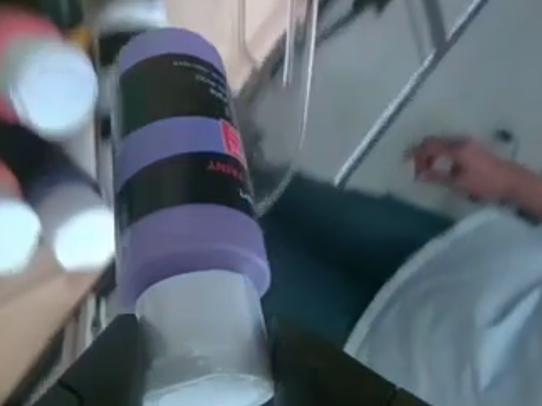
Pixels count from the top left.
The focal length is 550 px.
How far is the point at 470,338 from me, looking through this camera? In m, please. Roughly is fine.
It's roughly 0.67 meters from the lens.
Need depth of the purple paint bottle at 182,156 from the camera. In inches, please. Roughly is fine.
It's about 5 inches away.
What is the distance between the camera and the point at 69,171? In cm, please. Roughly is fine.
Close to 21 centimeters.
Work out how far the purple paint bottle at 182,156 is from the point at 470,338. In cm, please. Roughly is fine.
I get 62 centimeters.
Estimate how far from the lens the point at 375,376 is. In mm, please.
The camera is 81 millimeters from the point at 375,376.
